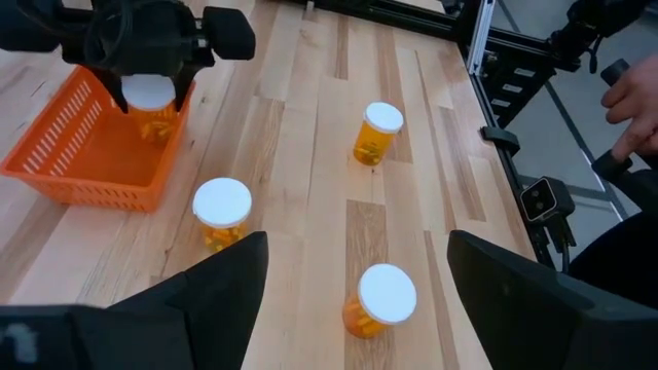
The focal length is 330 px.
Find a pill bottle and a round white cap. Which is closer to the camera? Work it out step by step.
Pill bottle: at (382, 123), depth ~ 36.9 cm
Round white cap: at (149, 90), depth ~ 30.6 cm
Comparison: 30.6 < 36.9
Closer: round white cap
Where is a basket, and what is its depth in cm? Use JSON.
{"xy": [80, 157], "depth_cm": 33.0}
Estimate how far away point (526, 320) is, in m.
0.069
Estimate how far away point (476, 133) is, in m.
0.510
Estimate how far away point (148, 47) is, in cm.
23.2
